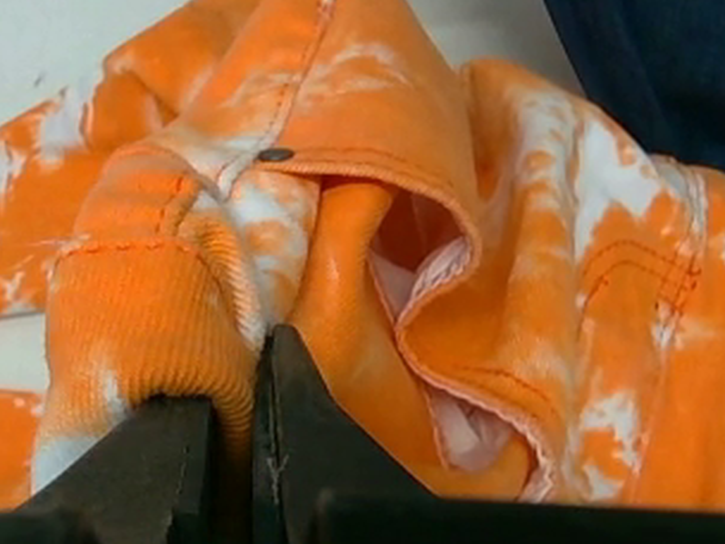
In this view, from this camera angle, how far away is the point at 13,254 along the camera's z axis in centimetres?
49.1

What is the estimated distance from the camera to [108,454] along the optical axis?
0.09 m

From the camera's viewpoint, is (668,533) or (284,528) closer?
(668,533)

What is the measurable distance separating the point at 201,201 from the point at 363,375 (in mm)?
45

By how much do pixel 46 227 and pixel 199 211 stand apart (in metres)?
0.39

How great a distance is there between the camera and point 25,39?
54.2 centimetres

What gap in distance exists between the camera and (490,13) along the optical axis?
480 mm

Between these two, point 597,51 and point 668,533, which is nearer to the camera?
point 668,533

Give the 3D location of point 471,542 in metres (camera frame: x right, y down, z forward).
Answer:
(0.004, 0.010, 0.034)

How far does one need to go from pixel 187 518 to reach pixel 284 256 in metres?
0.07

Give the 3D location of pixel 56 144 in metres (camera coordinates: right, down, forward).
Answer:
(-0.172, -0.071, 0.505)

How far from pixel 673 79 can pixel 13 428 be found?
34.8cm

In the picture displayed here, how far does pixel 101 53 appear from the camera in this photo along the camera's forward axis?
20.69 inches

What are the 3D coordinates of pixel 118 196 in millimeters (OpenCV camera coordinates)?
(-36, -11, 133)

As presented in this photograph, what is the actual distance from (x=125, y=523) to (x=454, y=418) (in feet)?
0.38

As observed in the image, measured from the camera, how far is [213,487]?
8.5cm

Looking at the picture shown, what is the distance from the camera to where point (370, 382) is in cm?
16.2

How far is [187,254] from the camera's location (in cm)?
12.2

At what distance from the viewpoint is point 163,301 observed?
4.51 inches

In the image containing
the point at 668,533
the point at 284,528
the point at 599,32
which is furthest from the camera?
the point at 599,32

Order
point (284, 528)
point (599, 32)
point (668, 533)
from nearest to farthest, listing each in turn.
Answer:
1. point (668, 533)
2. point (284, 528)
3. point (599, 32)

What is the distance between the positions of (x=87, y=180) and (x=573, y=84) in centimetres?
25.4

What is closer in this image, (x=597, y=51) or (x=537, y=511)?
(x=537, y=511)
